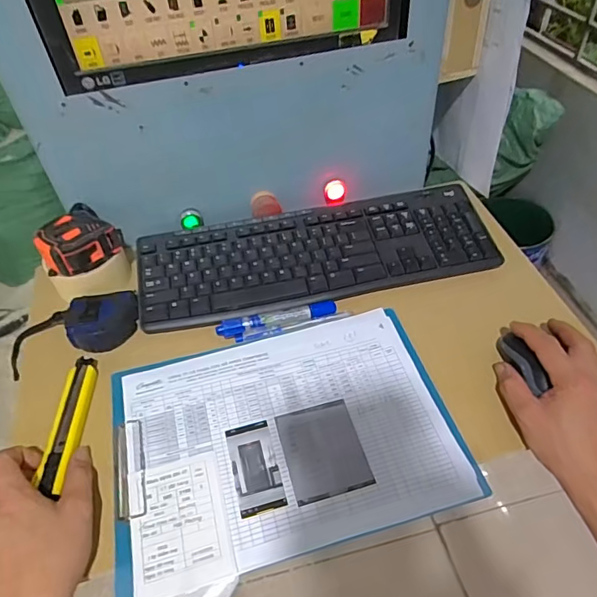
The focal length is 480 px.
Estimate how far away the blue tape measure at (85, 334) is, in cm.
54.1
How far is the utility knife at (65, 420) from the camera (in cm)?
47.4
